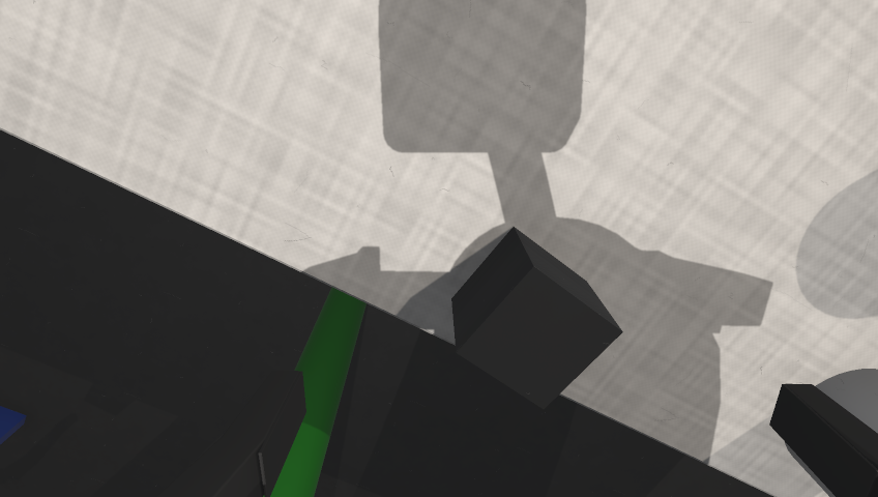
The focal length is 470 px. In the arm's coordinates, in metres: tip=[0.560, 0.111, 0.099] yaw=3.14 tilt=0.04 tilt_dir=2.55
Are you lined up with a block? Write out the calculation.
Block: at (530, 320)
Going straight down, the gripper lands at: (481, 220)
Offset right in the picture ≈ 0.016 m
Offset up in the picture ≈ -0.027 m
Picture right, in the arm's axes = (cos(yaw), sin(yaw)) = (cos(3.14), sin(3.14)) = (-1.000, 0.002)
Picture up, in the arm's axes = (-sin(yaw), cos(yaw)) = (-0.002, -1.000)
Move = offset right · picture right + offset up · picture up = 0.016 · (-1.000, 0.002) + (-0.027) · (-0.002, -1.000) = (-0.016, 0.027) m
Target = tip + move = (0.560, 0.111) + (-0.016, 0.027) = (0.544, 0.138) m
Distance to move = √((-0.016)² + 0.027²) = 0.031 m
Lined up (within 0.02 m)? 0.031 ≥ 0.02, so no
